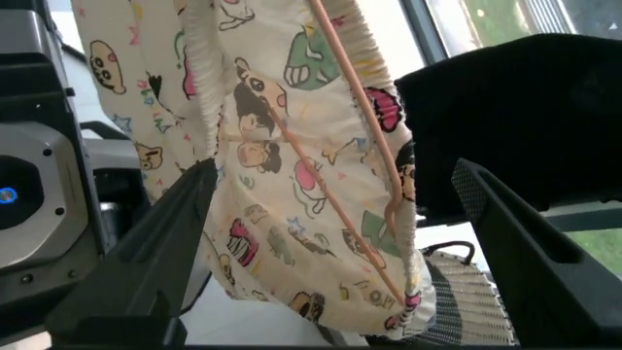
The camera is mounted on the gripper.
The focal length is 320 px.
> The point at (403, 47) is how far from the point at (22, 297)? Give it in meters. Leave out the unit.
1.682
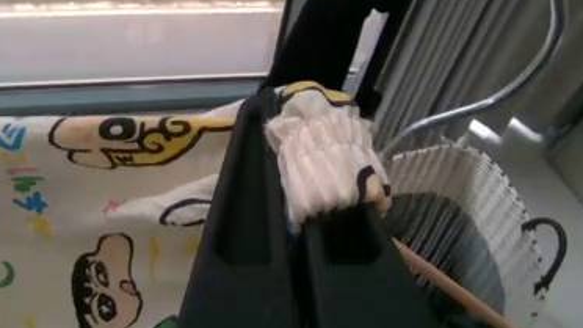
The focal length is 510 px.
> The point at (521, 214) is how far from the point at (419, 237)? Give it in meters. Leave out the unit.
0.341
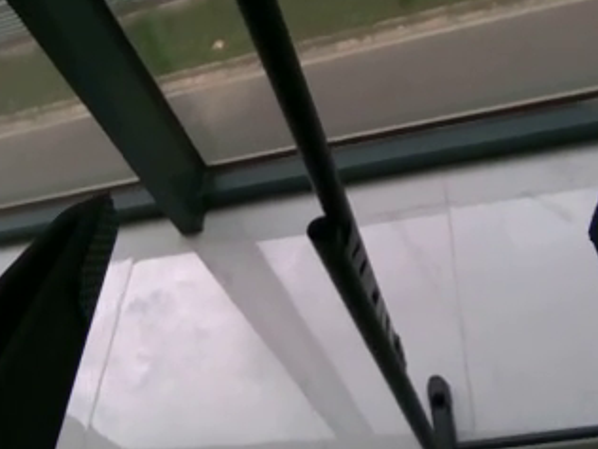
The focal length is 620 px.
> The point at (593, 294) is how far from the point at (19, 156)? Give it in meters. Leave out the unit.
1.405
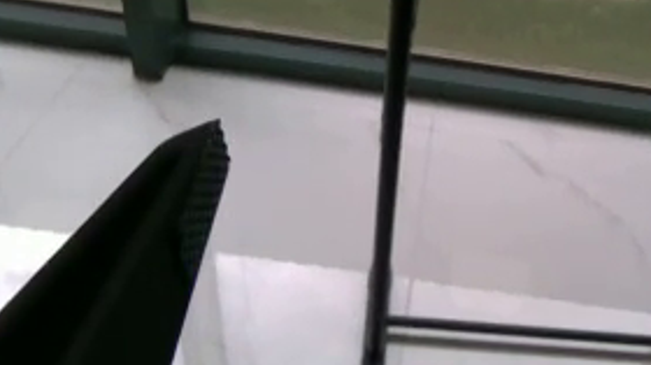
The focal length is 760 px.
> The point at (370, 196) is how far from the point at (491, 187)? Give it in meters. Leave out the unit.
0.256
